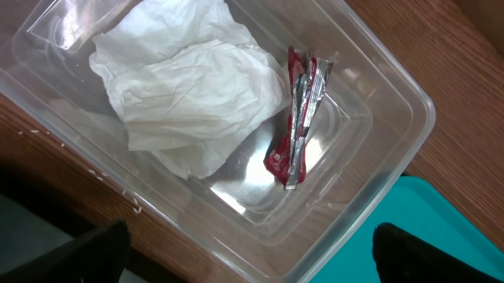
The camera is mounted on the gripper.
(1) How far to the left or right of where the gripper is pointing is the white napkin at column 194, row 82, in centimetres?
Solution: 5.1 cm to the left
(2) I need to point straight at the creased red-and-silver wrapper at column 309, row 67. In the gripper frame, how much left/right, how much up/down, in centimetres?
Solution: 4.3 cm to the right; 3.7 cm up
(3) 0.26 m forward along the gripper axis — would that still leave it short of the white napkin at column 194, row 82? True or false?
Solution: false
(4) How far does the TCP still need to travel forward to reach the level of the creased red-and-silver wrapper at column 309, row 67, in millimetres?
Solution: 133 mm
